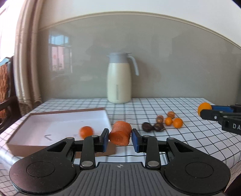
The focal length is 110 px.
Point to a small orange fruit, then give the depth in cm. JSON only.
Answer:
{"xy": [86, 132], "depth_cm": 30.1}

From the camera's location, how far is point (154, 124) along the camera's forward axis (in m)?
0.405

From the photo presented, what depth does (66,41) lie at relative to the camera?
0.595 metres

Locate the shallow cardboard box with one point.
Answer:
(19,148)

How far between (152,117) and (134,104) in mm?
167

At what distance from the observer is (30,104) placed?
1.985 feet

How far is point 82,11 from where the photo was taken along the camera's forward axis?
529 millimetres

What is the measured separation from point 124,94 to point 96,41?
370mm

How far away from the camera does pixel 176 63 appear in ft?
2.071

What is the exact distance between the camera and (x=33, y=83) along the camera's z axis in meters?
0.596

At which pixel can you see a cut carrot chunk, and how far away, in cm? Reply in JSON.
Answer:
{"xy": [120, 135], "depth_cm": 13.4}

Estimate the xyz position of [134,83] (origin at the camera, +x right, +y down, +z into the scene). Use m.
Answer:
(0.084, -0.124, 0.681)

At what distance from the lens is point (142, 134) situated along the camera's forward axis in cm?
34.5

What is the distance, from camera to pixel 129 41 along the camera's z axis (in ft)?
1.961

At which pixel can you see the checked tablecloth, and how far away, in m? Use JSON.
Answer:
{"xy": [165, 105], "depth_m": 0.574}

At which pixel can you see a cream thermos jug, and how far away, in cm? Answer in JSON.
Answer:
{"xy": [118, 78], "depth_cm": 56.0}

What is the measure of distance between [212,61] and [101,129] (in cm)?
90.9

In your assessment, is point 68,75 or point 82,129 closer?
point 82,129

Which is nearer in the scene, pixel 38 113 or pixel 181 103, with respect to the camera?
pixel 38 113

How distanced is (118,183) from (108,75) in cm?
57.9

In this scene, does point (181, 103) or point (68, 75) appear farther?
point (68, 75)

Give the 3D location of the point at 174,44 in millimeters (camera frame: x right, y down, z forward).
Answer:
(349, -384, 590)
